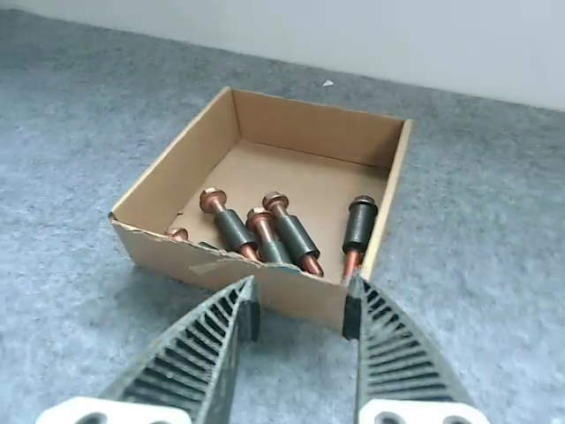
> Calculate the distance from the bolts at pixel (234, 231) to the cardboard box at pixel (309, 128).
About 4.6 inches
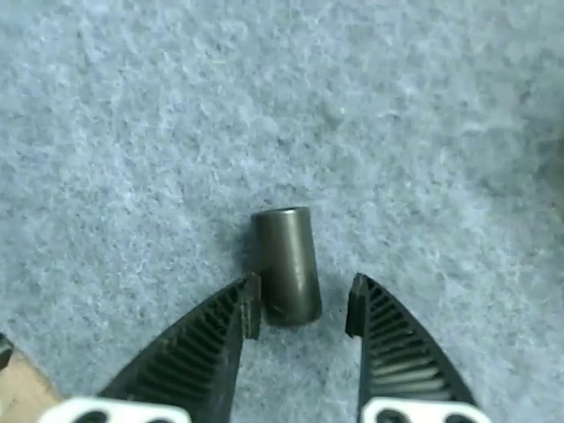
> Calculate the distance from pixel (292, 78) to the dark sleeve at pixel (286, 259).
About 2.3 inches
